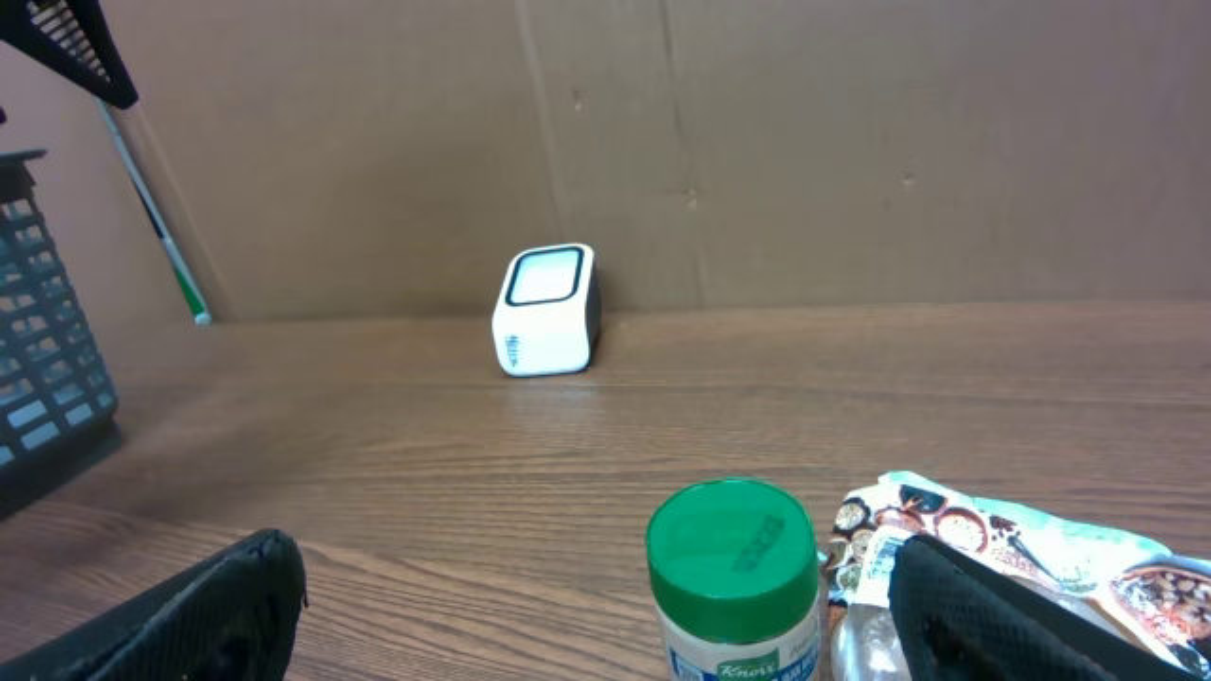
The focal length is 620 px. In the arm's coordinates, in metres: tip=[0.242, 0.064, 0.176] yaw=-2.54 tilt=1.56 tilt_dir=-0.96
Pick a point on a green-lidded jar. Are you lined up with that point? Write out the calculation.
Green-lidded jar: pixel (735, 579)
Where the gripper would land if it went straight down: below the image
Error right in the image ≈ 0.029 m
Error up in the image ≈ 0.090 m
Image right, in the arm's axes = (cos(yaw), sin(yaw)) = (cos(-2.54), sin(-2.54)) = (-0.824, -0.566)
Image up, in the arm's axes = (-sin(yaw), cos(yaw)) = (0.566, -0.824)
Move = error right · image right + error up · image up = 0.029 · (-0.824, -0.566) + 0.090 · (0.566, -0.824) = (0.027, -0.091) m
Goal = tip + move = (0.242, 0.064) + (0.027, -0.091) = (0.269, -0.027) m
Distance to move = √(0.027² + (-0.091)²) = 0.095 m
Lined up (within 0.02 m)? 0.095 ≥ 0.02, so no
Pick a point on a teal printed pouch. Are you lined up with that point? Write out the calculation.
Teal printed pouch: pixel (1024, 549)
Where the gripper would land if it went straight down: below the image
Error right in the image ≈ 0.147 m
Error up in the image ≈ 0.116 m
Image right, in the arm's axes = (cos(yaw), sin(yaw)) = (cos(-2.54), sin(-2.54)) = (-0.824, -0.566)
Image up, in the arm's axes = (-sin(yaw), cos(yaw)) = (0.566, -0.824)
Move = error right · image right + error up · image up = 0.147 · (-0.824, -0.566) + 0.116 · (0.566, -0.824) = (-0.055, -0.179) m
Goal = tip + move = (0.242, 0.064) + (-0.055, -0.179) = (0.187, -0.115) m
Distance to move = √((-0.055)² + (-0.179)²) = 0.187 m
Lined up (within 0.02 m)? 0.187 ≥ 0.02, so no
